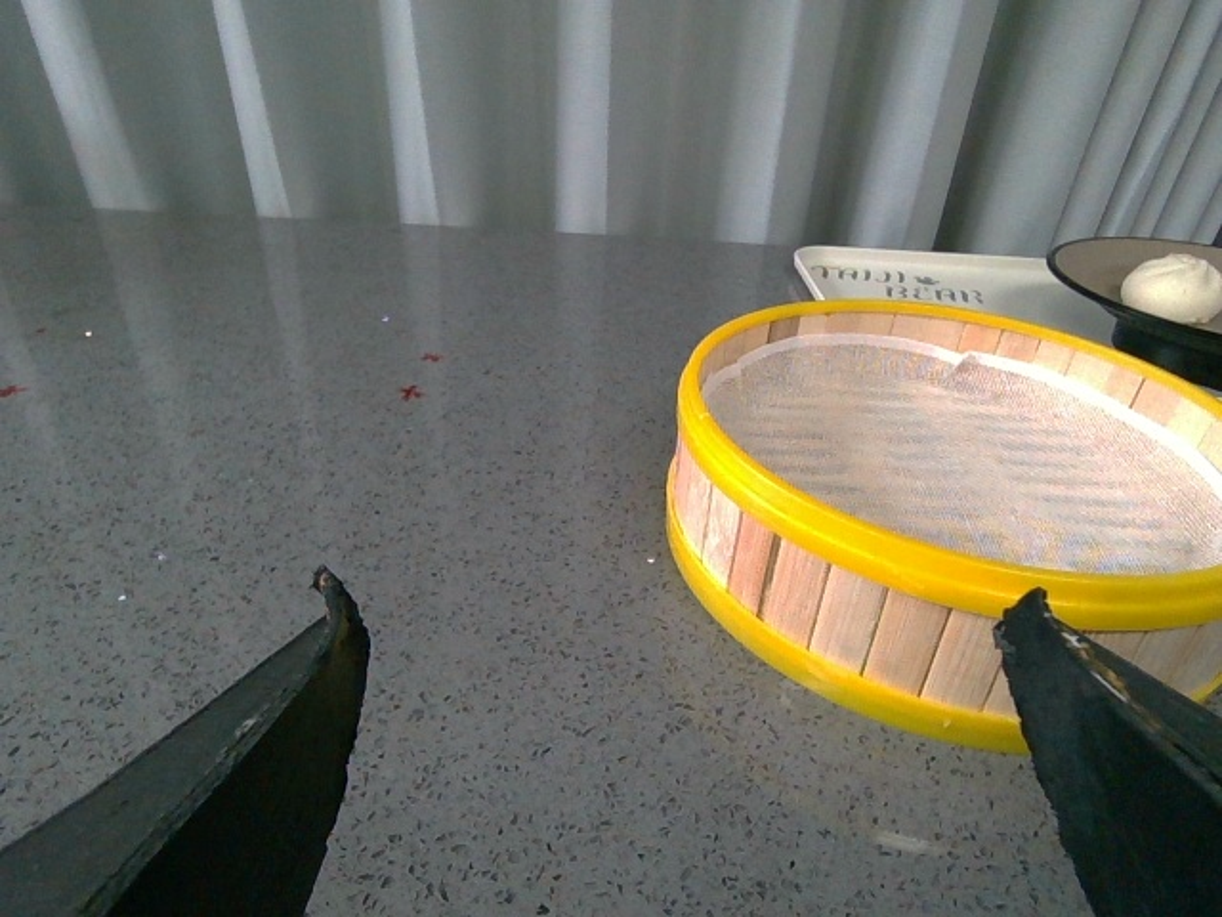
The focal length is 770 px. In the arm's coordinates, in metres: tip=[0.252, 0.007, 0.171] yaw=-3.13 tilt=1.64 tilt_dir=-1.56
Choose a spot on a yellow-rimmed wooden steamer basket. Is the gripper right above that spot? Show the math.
Yellow-rimmed wooden steamer basket: pixel (898, 574)
Going straight down, the gripper lands: below the image
Gap right in the image ≈ 0.075 m
Gap up in the image ≈ 0.099 m
Image right, in the arm's axes = (cos(yaw), sin(yaw)) = (cos(-3.13), sin(-3.13)) = (-1.000, -0.012)
Image up, in the arm's axes = (-sin(yaw), cos(yaw)) = (0.012, -1.000)
Move = gap right * image right + gap up * image up = 0.075 * (-1.000, -0.012) + 0.099 * (0.012, -1.000) = (-0.074, -0.100) m
Target = tip + move = (0.252, 0.007) + (-0.074, -0.100) = (0.178, -0.093) m
Distance to move = sqrt((-0.074)^2 + (-0.100)^2) = 0.124 m
Lined up (within 0.02 m)? 0.124 >= 0.02, so no
